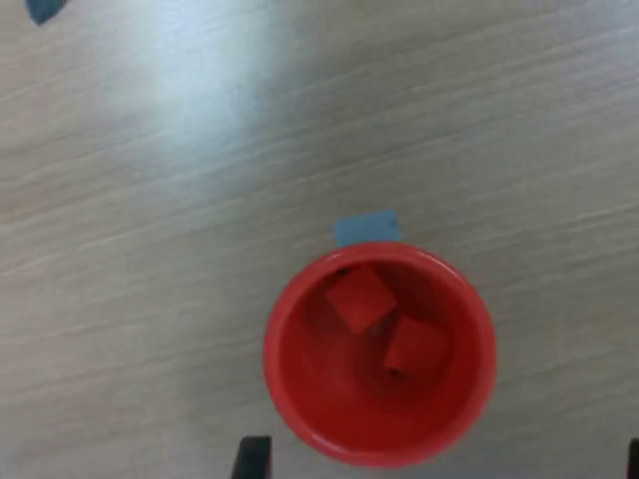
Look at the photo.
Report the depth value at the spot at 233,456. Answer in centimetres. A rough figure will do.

33 centimetres

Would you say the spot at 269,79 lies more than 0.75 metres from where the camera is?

No

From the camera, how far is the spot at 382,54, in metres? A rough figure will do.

0.31 metres

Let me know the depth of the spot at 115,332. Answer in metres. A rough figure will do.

0.33 metres

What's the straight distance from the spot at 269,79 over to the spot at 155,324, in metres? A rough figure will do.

0.14 metres

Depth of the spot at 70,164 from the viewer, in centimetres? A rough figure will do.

32 centimetres

